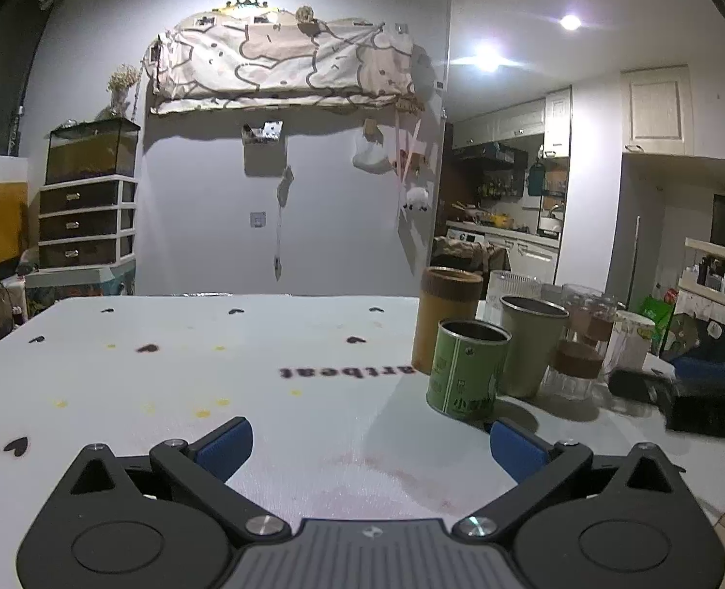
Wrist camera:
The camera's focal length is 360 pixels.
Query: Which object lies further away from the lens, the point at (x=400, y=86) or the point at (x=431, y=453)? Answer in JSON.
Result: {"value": "point at (x=400, y=86)"}
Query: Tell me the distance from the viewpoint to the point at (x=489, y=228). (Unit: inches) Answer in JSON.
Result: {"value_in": 108.3}
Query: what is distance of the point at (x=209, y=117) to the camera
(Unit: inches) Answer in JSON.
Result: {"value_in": 42.1}
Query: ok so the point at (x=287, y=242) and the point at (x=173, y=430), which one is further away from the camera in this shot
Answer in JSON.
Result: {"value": "point at (x=287, y=242)"}
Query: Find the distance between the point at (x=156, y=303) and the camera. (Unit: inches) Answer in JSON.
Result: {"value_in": 23.3}
